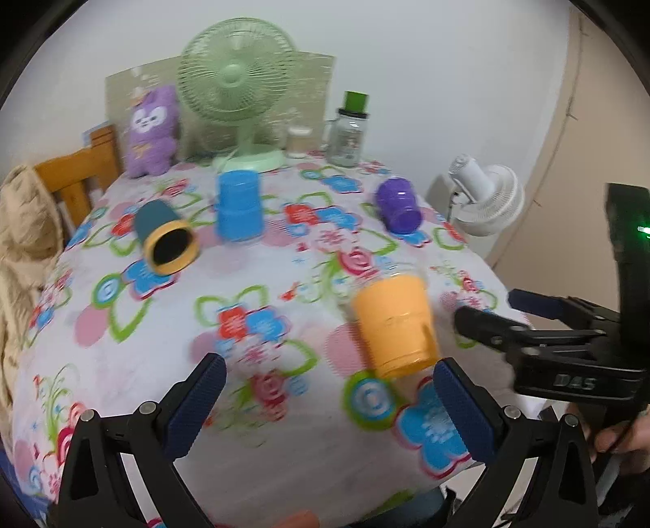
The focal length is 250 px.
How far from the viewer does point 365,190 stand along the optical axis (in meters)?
0.471

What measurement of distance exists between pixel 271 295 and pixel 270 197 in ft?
0.708

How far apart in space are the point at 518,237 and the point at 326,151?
109.2cm

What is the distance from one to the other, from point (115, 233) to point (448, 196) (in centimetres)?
106.5

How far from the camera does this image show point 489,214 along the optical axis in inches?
25.25

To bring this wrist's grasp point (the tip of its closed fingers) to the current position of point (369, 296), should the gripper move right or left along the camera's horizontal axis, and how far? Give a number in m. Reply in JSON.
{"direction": "right", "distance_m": 0.035}

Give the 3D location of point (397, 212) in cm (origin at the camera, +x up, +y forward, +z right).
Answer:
(10.3, 34.3, 10.2)

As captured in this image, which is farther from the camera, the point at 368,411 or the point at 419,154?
the point at 419,154

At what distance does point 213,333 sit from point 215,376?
126mm

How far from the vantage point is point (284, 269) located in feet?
0.925

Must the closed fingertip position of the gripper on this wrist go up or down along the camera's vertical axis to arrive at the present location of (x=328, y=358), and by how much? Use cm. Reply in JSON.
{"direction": "down", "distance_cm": 3.1}

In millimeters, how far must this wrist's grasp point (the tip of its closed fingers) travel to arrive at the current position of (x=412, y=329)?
86

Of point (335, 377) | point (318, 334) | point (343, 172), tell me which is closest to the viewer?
point (335, 377)

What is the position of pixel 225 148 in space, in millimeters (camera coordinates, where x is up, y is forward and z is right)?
(330, 508, -248)

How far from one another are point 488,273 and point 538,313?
0.207 m

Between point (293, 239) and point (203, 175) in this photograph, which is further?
point (203, 175)

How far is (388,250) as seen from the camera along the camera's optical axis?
13.28 inches

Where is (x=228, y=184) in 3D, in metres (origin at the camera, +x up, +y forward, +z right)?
(0.112, 0.250, -0.111)

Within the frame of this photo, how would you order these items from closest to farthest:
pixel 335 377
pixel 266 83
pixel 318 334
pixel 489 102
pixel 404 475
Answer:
pixel 404 475 → pixel 335 377 → pixel 318 334 → pixel 266 83 → pixel 489 102

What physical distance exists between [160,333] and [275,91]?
0.412m

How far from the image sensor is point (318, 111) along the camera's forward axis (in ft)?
1.796

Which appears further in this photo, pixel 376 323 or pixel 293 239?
pixel 293 239

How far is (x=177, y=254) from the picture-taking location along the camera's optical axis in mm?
267

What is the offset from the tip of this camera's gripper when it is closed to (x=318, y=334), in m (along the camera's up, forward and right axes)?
(-0.013, 0.099, -0.008)

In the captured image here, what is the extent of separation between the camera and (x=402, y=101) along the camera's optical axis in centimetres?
56.9

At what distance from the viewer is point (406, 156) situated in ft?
2.360

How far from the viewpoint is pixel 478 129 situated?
0.678 m
